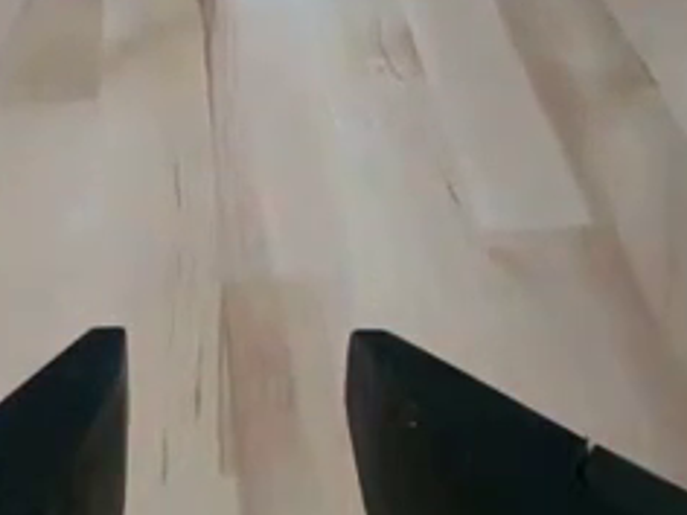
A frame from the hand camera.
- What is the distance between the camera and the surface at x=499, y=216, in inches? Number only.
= 14.0
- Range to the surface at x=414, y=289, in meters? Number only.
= 0.329
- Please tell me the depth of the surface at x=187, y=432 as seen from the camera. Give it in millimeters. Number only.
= 280
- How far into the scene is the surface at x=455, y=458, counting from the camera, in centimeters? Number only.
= 8.0
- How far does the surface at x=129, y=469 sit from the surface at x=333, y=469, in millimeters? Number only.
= 59
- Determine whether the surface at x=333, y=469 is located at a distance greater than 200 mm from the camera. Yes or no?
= Yes
